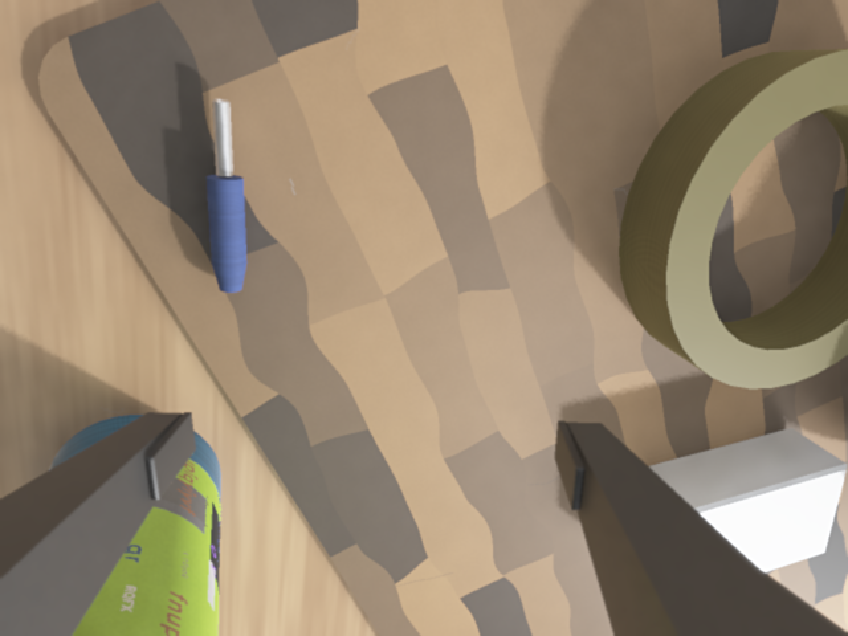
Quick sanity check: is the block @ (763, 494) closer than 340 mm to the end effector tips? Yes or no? yes
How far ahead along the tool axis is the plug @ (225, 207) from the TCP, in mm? 55 mm or so.
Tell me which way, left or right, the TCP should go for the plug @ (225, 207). My answer: left.
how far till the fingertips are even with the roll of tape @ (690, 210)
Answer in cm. It's 7.8 cm.
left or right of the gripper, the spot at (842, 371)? The answer is right.
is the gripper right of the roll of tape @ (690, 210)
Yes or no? no
